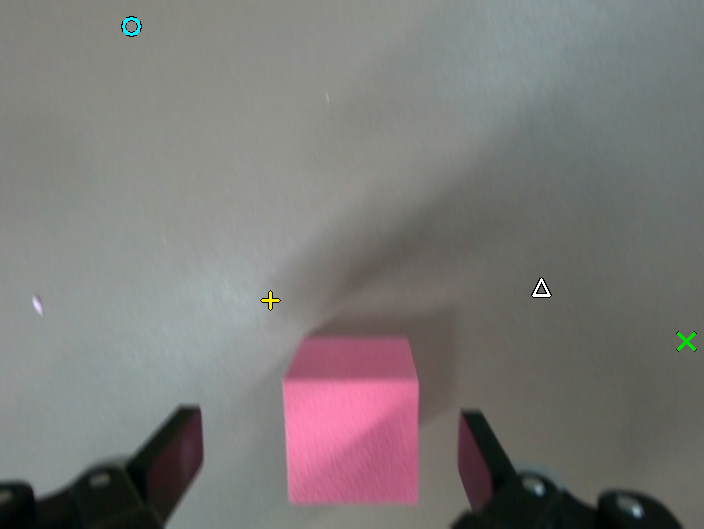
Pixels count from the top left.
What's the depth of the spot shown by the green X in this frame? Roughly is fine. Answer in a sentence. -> It's about 246 mm away.
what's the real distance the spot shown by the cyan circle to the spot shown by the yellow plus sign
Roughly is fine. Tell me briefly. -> Close to 161 mm.
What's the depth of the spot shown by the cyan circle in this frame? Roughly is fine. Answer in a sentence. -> The depth is 228 mm.
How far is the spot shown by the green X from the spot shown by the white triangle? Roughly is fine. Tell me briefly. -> Straight line: 92 mm.
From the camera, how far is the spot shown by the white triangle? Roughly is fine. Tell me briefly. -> Somewhere near 243 mm.
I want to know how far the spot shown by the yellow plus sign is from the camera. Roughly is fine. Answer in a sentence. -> The spot shown by the yellow plus sign sits about 246 mm away.
